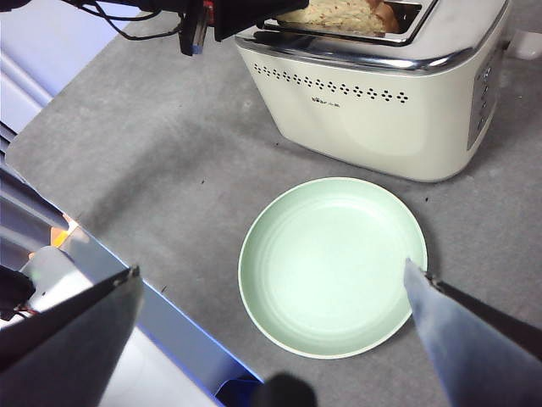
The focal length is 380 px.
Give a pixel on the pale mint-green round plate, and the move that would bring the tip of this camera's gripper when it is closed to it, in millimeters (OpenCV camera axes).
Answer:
[332, 265], offset (60, 43, 283)

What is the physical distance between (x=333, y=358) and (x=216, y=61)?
21.29 inches

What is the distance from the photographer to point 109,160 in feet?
2.11

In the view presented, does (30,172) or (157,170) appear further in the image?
(30,172)

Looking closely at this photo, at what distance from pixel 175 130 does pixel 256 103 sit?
0.14m

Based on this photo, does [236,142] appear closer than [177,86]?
Yes

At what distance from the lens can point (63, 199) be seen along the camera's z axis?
0.63 metres

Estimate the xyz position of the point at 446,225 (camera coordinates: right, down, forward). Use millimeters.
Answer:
(177, 24, 402)

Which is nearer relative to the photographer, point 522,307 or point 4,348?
point 4,348

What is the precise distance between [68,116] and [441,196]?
699mm

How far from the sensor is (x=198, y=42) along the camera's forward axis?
332 mm

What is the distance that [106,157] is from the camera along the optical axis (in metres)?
0.65

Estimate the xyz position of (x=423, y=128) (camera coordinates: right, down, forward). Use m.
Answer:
(0.130, -0.066, 0.344)

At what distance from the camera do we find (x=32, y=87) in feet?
4.14

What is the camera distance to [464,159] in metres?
0.39

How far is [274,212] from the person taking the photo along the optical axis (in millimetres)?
457

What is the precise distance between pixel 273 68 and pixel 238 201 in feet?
0.63

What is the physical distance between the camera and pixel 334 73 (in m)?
0.33
